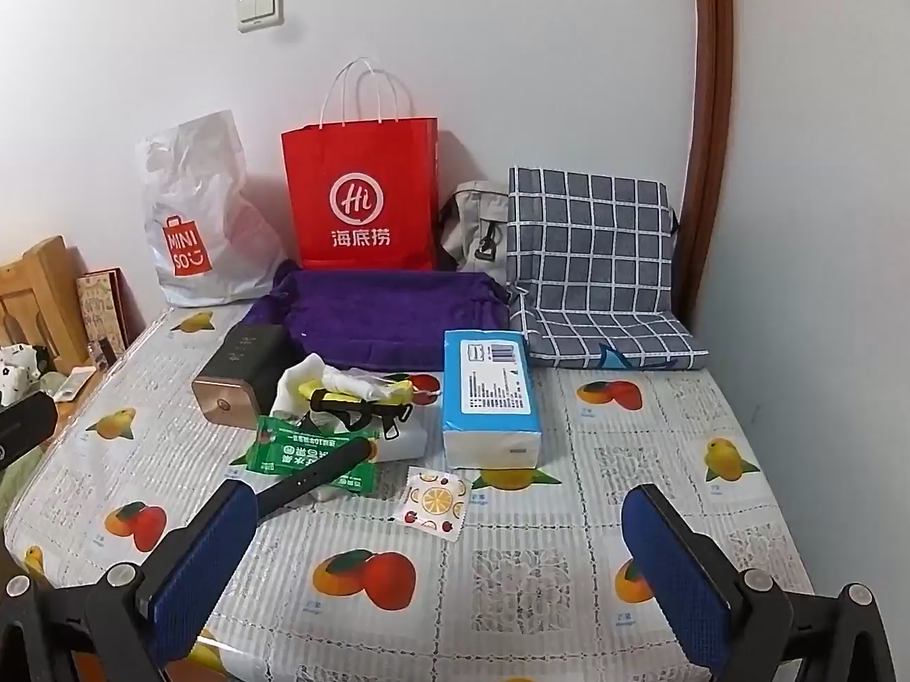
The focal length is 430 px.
Tapping the green wipes pack on its right edge sends it which way, away from the centre or toward the centre of the image?
away from the centre

From the viewpoint of someone standing in front of the camera but facing toward the lens, on which side, left or right, does the small fruit-print packet at (x=433, y=505) sit relative to the green wipes pack?
left

